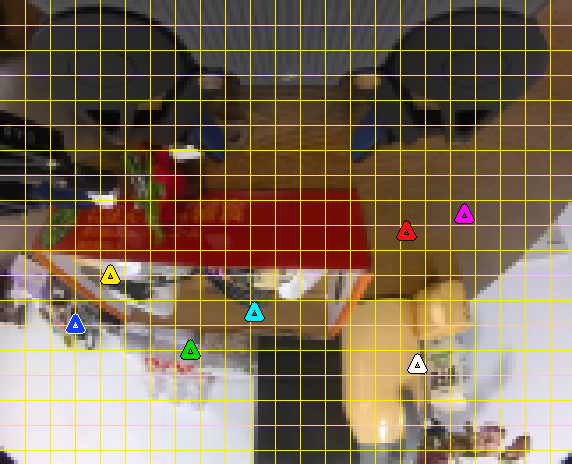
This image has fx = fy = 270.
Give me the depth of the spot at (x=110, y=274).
19.3 centimetres
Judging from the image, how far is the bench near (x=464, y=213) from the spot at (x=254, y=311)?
30.2 centimetres
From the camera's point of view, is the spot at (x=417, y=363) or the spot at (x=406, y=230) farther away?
the spot at (x=417, y=363)
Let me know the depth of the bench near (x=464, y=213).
22.6 centimetres
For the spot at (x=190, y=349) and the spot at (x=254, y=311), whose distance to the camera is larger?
the spot at (x=190, y=349)
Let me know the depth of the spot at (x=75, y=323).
56.0 centimetres
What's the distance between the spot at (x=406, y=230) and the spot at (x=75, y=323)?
85.2 centimetres
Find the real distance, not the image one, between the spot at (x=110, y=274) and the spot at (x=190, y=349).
46.1 centimetres
